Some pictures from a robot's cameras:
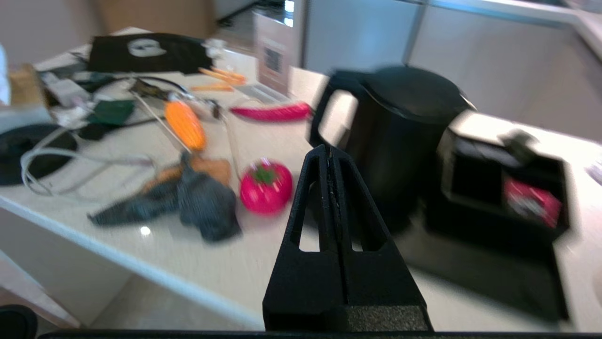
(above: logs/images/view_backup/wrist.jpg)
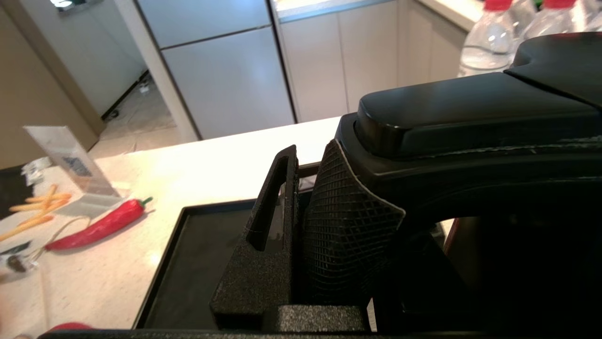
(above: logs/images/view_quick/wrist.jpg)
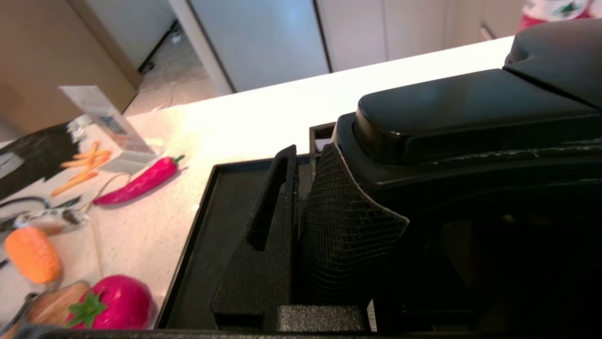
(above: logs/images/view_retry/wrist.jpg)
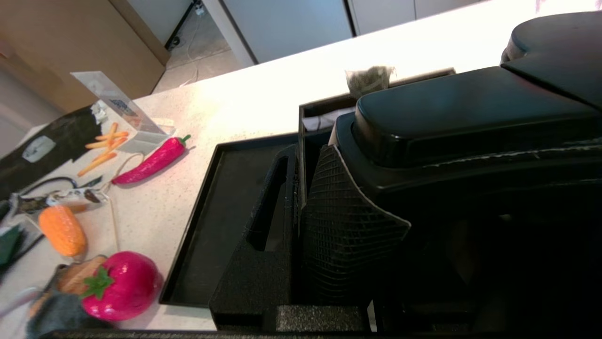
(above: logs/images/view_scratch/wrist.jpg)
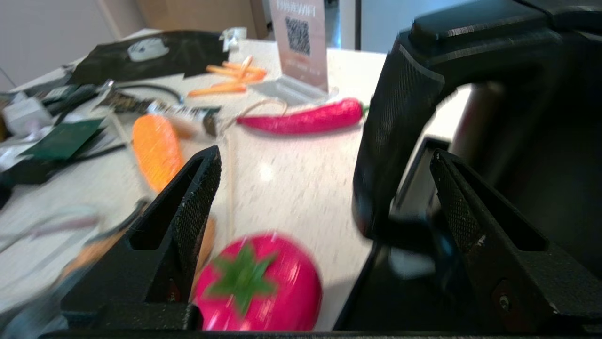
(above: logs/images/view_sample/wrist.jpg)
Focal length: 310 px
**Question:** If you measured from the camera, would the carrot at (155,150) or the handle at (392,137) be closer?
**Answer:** Between the carrot at (155,150) and the handle at (392,137), the one that comes first in depth is the handle.

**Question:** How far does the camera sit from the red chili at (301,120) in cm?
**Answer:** The distance from the camera to the red chili at (301,120) comes out to 36.7 centimetres.

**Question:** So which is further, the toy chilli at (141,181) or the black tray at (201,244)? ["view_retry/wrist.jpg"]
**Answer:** Between the toy chilli at (141,181) and the black tray at (201,244), the greater distance from the camera belongs to the toy chilli.

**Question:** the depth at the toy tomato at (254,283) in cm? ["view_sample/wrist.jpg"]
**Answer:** From where the picture was taken, the toy tomato at (254,283) is about 17.5 centimetres away.

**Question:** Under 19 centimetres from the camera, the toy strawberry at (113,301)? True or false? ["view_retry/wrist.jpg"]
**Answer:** false

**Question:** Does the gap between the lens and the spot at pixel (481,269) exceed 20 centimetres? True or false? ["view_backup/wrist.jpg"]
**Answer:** true

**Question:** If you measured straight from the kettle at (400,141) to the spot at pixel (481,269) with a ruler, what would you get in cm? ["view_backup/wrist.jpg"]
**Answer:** The kettle at (400,141) and the spot at pixel (481,269) sit about 20.8 centimetres from each other.

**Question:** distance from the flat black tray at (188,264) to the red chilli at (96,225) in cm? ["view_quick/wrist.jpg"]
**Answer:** A string stretched from the flat black tray at (188,264) to the red chilli at (96,225) would measure 18.7 centimetres.

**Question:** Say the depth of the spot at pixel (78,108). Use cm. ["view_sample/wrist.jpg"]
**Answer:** The spot at pixel (78,108) appears at a camera distance of 48.8 centimetres.

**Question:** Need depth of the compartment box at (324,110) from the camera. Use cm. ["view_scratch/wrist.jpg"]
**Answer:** Measured from the camera, the compartment box at (324,110) is 32.5 centimetres away.

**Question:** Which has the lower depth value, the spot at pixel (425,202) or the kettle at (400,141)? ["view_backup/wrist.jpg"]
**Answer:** Between the spot at pixel (425,202) and the kettle at (400,141), the one closer to the camera is the kettle at (400,141).

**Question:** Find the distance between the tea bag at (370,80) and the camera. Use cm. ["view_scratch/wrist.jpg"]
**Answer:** Looking through the camera, the tea bag at (370,80) is about 29.5 centimetres away.

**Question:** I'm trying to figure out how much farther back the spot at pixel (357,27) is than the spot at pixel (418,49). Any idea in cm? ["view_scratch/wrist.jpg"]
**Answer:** The front-to-back separation from the spot at pixel (418,49) back to the spot at pixel (357,27) is 135.8 centimetres.

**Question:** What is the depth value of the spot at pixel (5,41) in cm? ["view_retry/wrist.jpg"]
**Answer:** Measured from the camera, the spot at pixel (5,41) is 188.1 centimetres away.

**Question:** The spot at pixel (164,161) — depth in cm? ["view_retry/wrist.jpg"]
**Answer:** The spot at pixel (164,161) is at a depth of 50.6 centimetres.

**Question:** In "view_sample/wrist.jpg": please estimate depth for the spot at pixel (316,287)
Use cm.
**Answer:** The range from the camera to the spot at pixel (316,287) is 19.0 centimetres.

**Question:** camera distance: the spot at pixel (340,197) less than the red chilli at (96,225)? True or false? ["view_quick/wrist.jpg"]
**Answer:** true

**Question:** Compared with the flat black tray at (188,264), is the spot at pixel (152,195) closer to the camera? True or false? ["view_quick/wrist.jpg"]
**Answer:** false

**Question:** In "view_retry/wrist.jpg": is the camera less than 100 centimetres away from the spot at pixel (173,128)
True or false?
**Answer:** true

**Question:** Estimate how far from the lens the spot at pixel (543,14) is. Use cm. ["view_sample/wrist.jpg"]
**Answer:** The camera is separated from the spot at pixel (543,14) by 10.5 centimetres.

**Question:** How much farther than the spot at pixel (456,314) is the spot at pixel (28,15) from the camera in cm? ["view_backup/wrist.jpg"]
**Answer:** Seen from the camera, the spot at pixel (28,15) lies further off than the spot at pixel (456,314) by about 115.0 centimetres.

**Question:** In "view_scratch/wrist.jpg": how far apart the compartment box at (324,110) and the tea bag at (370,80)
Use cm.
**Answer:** The direct distance between the compartment box at (324,110) and the tea bag at (370,80) works out to 5.7 centimetres.

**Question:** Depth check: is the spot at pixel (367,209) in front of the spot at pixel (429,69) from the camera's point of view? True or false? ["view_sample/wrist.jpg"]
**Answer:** false

